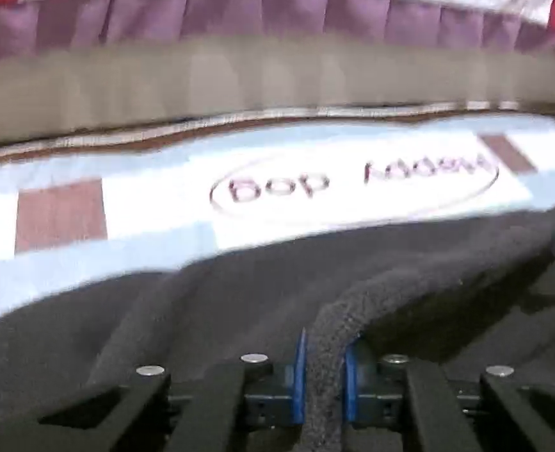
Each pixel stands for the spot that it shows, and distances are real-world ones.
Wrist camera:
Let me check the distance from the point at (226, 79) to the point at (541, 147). 14 in
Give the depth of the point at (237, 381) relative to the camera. 4 in
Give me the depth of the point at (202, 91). 16 in
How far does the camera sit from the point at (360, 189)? 15 in
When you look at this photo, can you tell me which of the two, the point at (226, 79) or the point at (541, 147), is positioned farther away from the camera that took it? the point at (541, 147)
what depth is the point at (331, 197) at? 14 in
